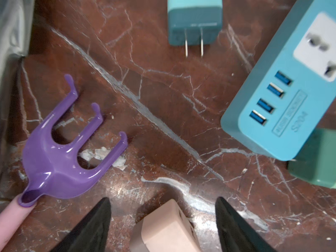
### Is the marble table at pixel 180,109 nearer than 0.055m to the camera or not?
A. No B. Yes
A

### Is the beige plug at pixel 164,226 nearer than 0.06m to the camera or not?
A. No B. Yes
A

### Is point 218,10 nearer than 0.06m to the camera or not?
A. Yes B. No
B

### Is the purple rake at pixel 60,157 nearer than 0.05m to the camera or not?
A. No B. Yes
A

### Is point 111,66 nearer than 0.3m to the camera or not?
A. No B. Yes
B

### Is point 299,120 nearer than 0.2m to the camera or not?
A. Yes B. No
A

